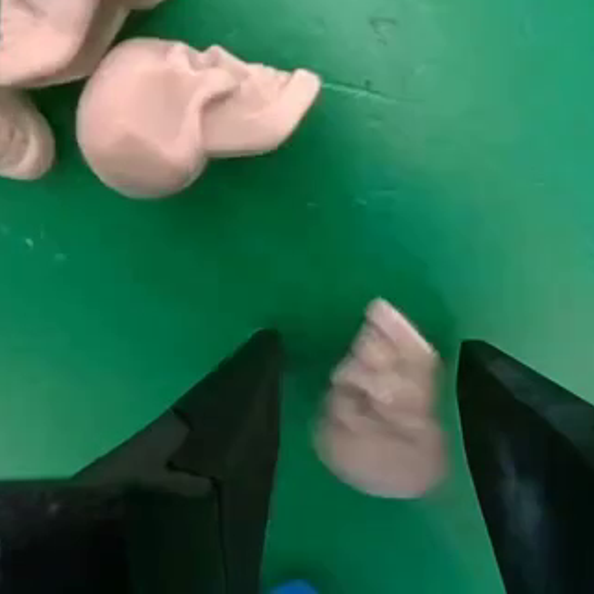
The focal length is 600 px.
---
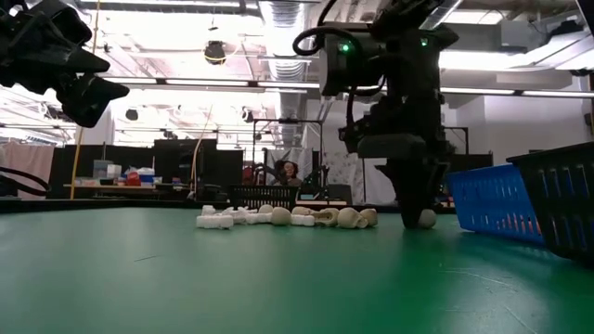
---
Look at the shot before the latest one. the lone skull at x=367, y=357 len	3.6 centimetres
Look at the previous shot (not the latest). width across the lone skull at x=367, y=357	2.0 centimetres
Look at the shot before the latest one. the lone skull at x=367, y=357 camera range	10.6 centimetres
